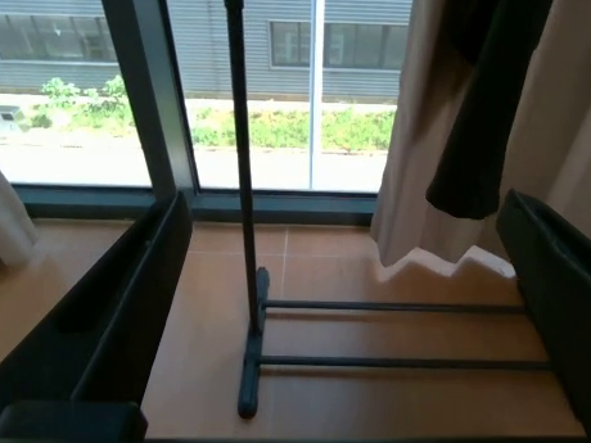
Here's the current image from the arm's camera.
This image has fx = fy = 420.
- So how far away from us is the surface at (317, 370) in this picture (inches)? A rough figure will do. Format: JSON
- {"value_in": 40}
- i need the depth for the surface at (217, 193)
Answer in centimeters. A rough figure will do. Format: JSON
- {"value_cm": 144}
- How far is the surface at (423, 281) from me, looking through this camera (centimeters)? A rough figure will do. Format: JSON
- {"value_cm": 122}
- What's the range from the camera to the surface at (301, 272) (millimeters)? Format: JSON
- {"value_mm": 1241}
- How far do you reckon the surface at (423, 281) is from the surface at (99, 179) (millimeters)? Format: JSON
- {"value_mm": 1097}
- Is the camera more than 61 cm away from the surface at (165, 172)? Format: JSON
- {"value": true}
